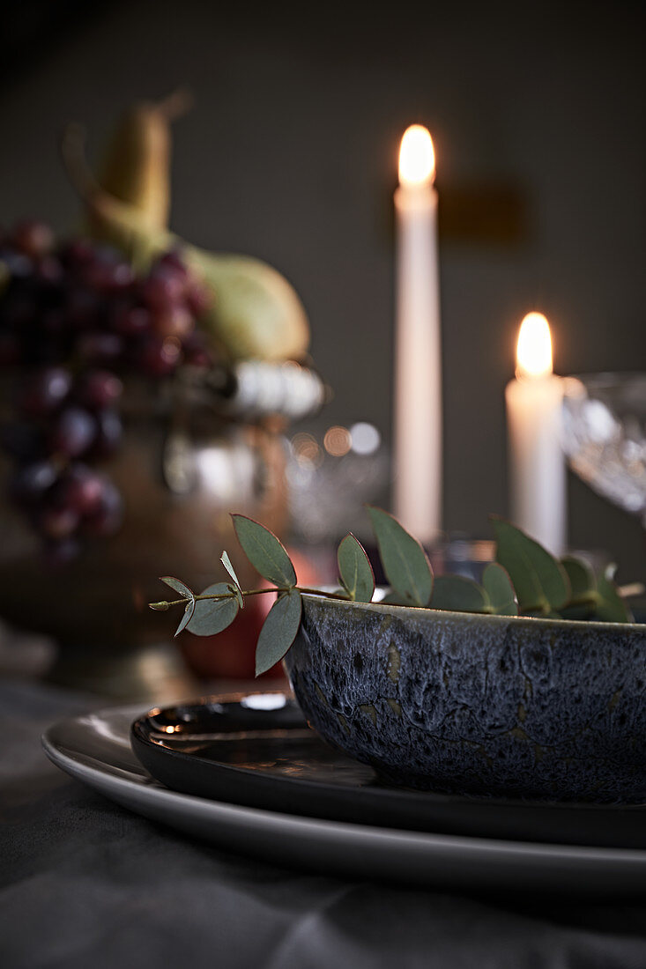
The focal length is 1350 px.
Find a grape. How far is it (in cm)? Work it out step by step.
Location: (106, 513)
Endpoints: (97, 536), (115, 487)
Span in the image = √((115 − 97)² + (536 − 487)²) = 52 px
Actual span ≈ 2.0 cm
Depth = focal length × actual span ÷ span in the image = 1350 × 2.0 ÷ 52 = 51.9 cm
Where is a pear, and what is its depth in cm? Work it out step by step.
Location: (225, 277)
Endpoints: (62, 148), (305, 351)
Span in the image = √((305 − 62)² + (351 − 148)²) = 317 px
Actual span ≈ 14.6 cm
Depth = focal length × actual span ÷ span in the image = 1350 × 14.6 ÷ 317 = 62.2 cm
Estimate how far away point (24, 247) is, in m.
0.574
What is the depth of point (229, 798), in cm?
26.4
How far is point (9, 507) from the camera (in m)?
0.537
